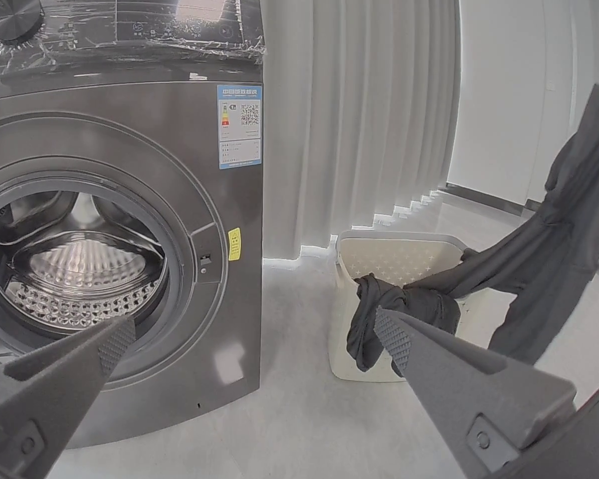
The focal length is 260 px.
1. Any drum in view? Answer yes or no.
yes
